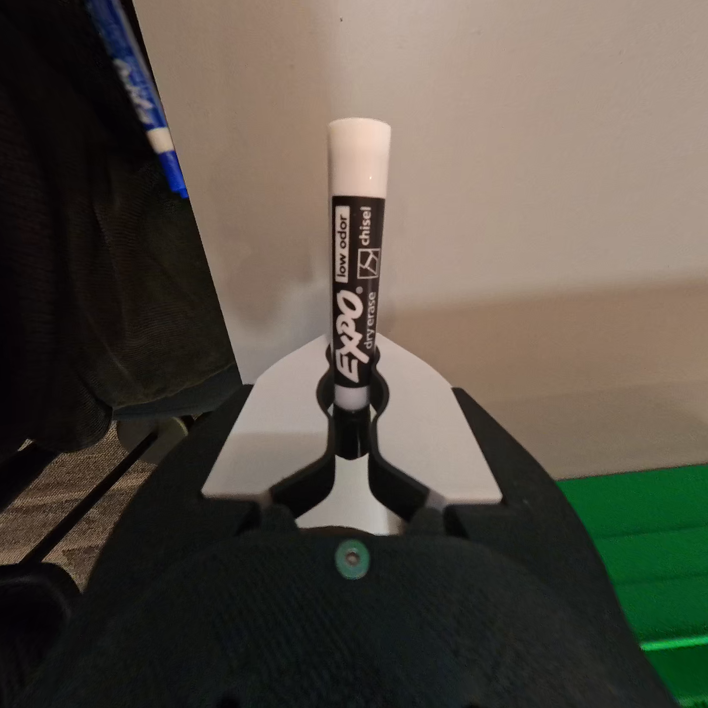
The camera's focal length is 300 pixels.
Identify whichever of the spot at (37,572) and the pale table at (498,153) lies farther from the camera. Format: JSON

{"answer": "spot at (37,572)"}

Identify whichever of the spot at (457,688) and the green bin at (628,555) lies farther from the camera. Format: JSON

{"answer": "green bin at (628,555)"}

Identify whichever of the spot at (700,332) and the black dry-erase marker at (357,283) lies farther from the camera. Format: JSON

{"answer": "spot at (700,332)"}

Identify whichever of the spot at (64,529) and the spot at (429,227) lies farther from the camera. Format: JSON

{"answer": "spot at (64,529)"}

